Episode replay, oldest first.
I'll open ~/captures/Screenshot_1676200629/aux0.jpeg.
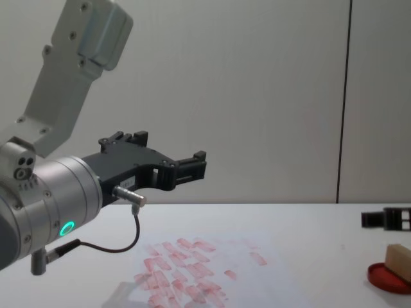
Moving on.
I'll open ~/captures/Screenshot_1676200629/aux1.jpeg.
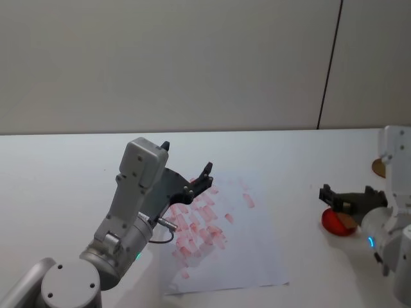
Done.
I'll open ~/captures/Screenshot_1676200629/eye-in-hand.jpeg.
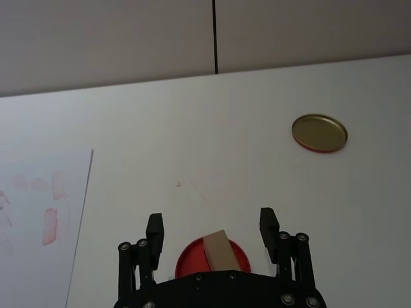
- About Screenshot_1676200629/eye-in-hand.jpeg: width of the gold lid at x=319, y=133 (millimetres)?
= 67
